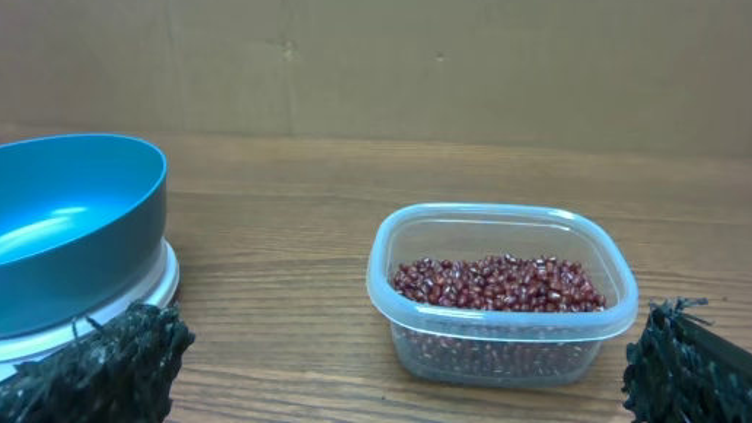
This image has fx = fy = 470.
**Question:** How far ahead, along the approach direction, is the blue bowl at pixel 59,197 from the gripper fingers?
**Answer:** 247 millimeters

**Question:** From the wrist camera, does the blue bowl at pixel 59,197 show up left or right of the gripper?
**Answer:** left

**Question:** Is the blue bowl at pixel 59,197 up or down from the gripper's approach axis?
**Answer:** down

